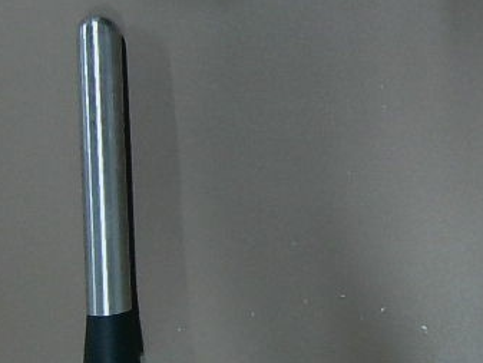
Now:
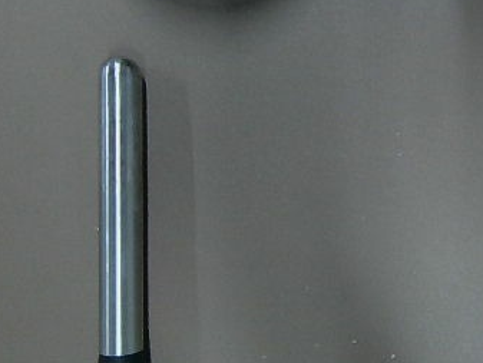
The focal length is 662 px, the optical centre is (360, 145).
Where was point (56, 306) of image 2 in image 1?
[43, 269]
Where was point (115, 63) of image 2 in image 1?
[92, 22]
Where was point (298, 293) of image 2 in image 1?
[285, 249]
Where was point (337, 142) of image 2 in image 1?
[320, 97]
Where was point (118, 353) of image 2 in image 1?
[105, 313]
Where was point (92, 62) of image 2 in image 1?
[69, 21]
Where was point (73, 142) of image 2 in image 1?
[54, 104]
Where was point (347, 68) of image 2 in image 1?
[328, 20]
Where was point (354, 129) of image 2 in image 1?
[337, 83]
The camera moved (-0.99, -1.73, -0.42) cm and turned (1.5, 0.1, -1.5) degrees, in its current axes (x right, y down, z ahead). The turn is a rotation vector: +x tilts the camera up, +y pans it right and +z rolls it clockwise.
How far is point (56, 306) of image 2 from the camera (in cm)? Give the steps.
Match in image 1: (43, 269)
Lens distortion: small
Corrected for the turn = (43, 269) rotated by (-1.5, -0.1, 1.5) degrees = (37, 279)
Shift in y = 279 - 306 = -27 px
Pixels from centre = 279 - 145 = 134 px
Depth = (focal length · move down - pixels from centre · move ahead) / shift = (662 · (-1.73) - 134 · (-0.42)) / (-27) = (-1145.26 - (-56.28)) / (-27) = -1088.98 / (-27) = 40.3 cm
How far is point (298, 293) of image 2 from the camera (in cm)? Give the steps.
Match in image 1: (285, 249)
Lens distortion: small
Corrected for the turn = (285, 249) rotated by (-1.5, -0.1, 1.5) degrees = (281, 265)
Shift in y = 265 - 293 = -28 px
Pixels from centre = 265 - 145 = 120 px
Depth = (focal length · move down - pixels from centre · move ahead) / shift = (662 · (-1.73) - 120 · (-0.42)) / (-28) = (-1145.26 - (-50.4)) / (-28) = -1094.86 / (-28) = 39.1 cm
